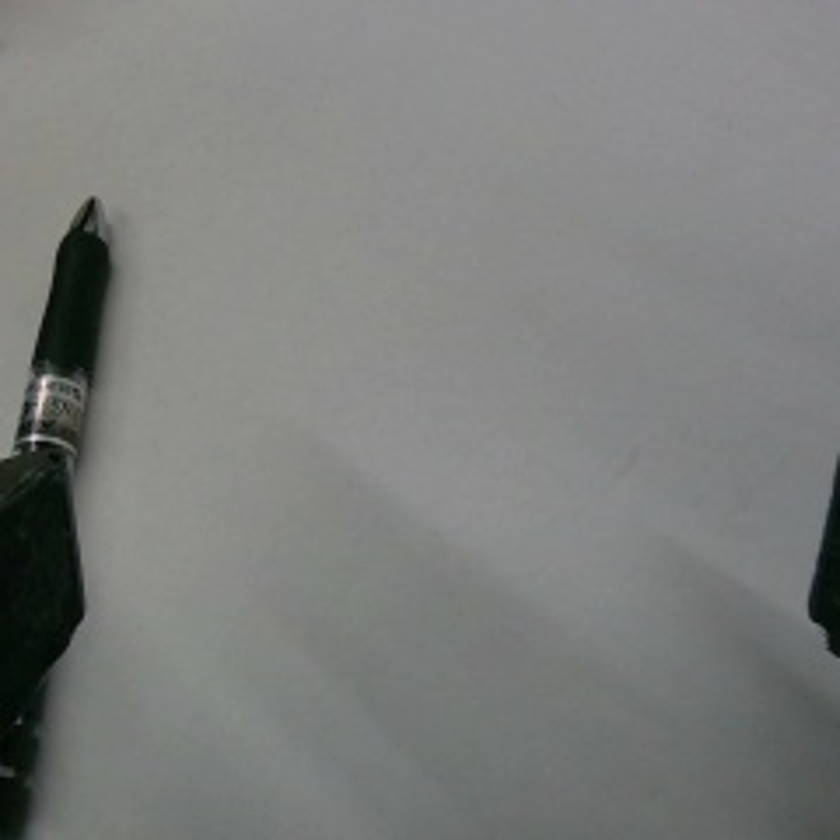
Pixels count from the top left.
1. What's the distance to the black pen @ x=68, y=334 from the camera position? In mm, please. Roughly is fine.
159
